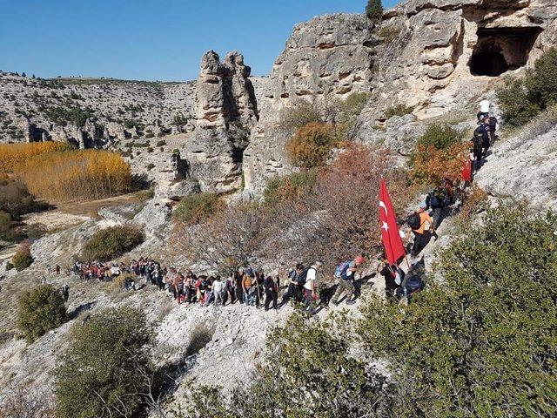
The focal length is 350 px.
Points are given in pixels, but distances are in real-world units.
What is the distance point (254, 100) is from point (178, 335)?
77.1ft

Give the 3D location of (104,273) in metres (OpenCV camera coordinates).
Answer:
(-10.56, 3.89, 21.25)

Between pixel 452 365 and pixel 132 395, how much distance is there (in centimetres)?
767

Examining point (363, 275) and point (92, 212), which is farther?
point (92, 212)

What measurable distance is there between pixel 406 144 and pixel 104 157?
51.1 metres

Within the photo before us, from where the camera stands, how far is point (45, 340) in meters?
14.8

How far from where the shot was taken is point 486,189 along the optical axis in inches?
343

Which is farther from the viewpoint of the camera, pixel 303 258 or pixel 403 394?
pixel 303 258

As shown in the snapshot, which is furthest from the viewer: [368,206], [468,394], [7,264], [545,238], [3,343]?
[7,264]

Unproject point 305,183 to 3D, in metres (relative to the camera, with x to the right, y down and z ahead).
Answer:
(1.23, -1.19, 16.23)

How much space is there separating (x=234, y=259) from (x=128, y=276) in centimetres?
747

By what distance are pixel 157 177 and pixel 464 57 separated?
22151mm

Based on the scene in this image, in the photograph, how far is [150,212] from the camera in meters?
28.2

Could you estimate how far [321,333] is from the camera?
4.56 metres

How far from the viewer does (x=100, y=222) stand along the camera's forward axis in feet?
101

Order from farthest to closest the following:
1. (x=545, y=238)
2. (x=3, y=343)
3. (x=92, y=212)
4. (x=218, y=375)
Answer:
(x=92, y=212) > (x=3, y=343) > (x=218, y=375) > (x=545, y=238)

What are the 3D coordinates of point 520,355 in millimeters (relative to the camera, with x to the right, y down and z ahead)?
(2503, 1514, 3609)

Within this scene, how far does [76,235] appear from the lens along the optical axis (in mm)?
30047

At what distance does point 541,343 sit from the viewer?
12.0 ft

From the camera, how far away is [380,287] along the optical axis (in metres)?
8.40

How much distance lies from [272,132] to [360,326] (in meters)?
19.4

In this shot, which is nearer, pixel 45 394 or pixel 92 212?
pixel 45 394

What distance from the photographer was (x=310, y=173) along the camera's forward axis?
16.6m
